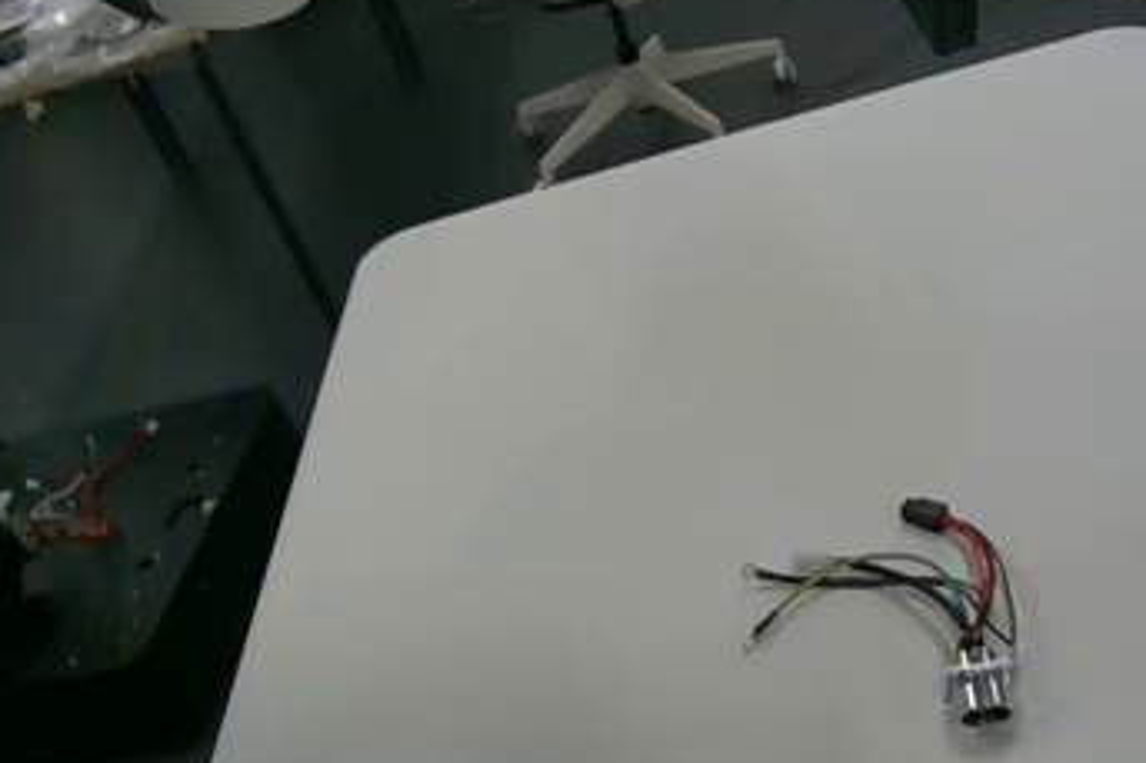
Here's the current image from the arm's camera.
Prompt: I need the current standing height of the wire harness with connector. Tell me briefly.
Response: I'd say 2.1 centimeters.

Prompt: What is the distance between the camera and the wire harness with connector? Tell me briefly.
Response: Close to 65.8 centimeters.

